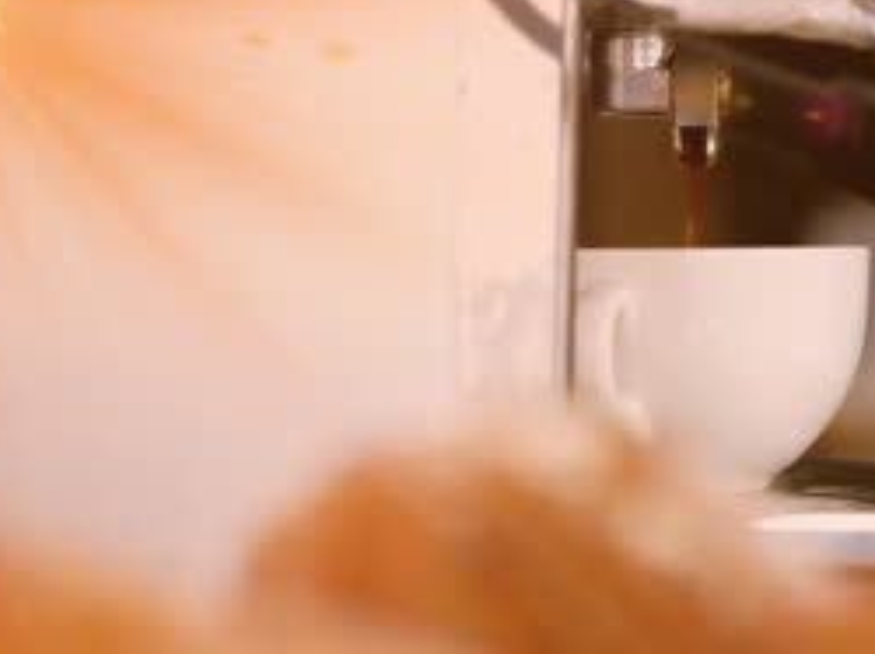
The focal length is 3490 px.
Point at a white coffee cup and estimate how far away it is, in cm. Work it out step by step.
Pixel: (722, 347)
Opposite edges: (579, 337), (859, 358)
Size in the image = sqrt((859 - 579)**2 + (358 - 337)**2) = 281 px
True size ~ 8.9 cm
Depth = focal length * true size / size in the image = 3490 * 8.9 / 281 = 110.5 cm
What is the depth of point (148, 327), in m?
0.912
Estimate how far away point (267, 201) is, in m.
0.928
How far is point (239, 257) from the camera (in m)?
0.924
